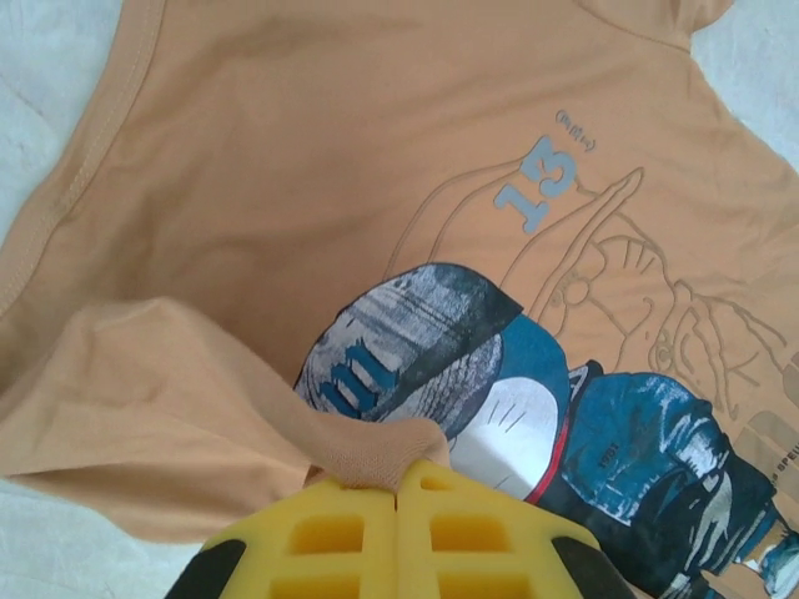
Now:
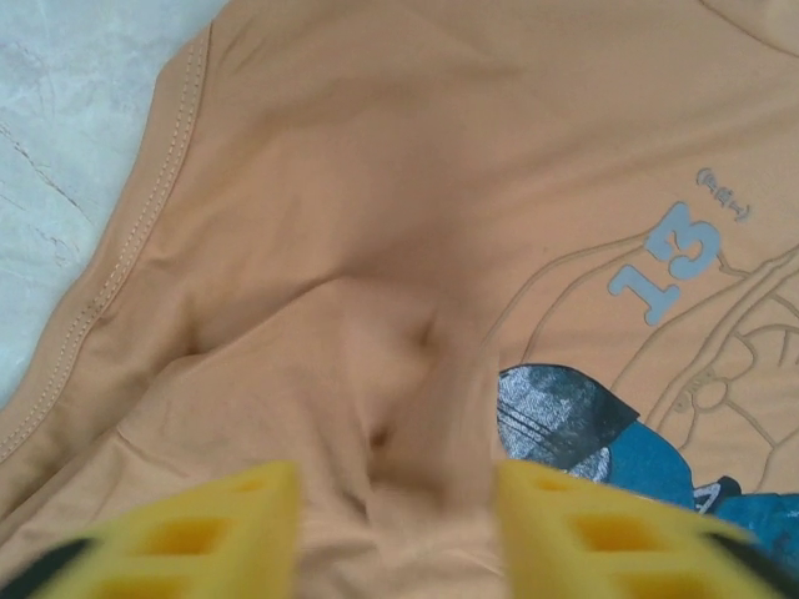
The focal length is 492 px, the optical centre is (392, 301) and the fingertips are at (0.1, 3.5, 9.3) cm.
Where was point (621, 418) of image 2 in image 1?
[509, 311]
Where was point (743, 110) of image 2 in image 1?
[586, 66]
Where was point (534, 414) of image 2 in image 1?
[440, 307]
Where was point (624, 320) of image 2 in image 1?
[508, 229]
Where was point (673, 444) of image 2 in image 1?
[550, 333]
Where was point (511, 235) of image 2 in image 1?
[416, 157]
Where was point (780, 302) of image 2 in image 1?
[623, 218]
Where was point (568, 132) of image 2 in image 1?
[457, 76]
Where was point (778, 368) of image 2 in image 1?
[624, 270]
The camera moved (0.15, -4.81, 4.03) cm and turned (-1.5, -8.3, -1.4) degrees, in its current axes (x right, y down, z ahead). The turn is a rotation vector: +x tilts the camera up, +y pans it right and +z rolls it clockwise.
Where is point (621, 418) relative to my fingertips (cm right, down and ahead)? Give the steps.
Match in image 1: (509, 311)
Lens distortion: small
Without the rotation = (509, 311) rotated by (1.5, 8.3, 1.4) degrees = (587, 302)
Parallax in y = 302 - 418 = -116 px
Pixels from centre = 302 - 301 = 1 px
Depth = (focal length * move down - pixels from centre * move ahead) / parallax = (492 * (-4.81) - 1 * 4.03) / (-116) = (-2366.52 - 4.03) / (-116) = -2370.55 / (-116) = 20.4 cm
Right of the camera = (x - centre x) * depth / focal length = (621 - 392) * 20.4 / 492 = 9.5 cm
Down from the camera = (y - centre y) * depth / focal length = (418 - 301) * 20.4 / 492 = 4.9 cm
From the fingertips = (right, down, depth) - fingertips = (9.5, 4.9, 20.4) - (0.1, 3.5, 9.3) = (9.4, 1.4, 11.1) cm
Between the fingers? no
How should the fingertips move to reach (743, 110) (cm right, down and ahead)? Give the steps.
Match in image 1: (586, 66)
Lens distortion: small
Without the rotation = (586, 66) rotated by (1.5, 8.3, 1.4) degrees = (684, 38)
Parallax in y = 38 - 110 = -72 px
Pixels from centre = 38 - 301 = -263 px
Depth = (focal length * move down - pixels from centre * move ahead) / parallax = (492 * (-4.81) - (-263) * 4.03) / (-72) = (-2366.52 - (-1059.89)) / (-72) = -1306.63 / (-72) = 18.1 cm
Right of the camera: about 13.1 cm
Down from the camera: about -7.2 cm
From the fingertips = (right, down, depth) - fingertips = (13.1, -7.2, 18.1) - (0.1, 3.5, 9.3) = (13.0, -10.7, 8.8) cm
Between the fingers? no
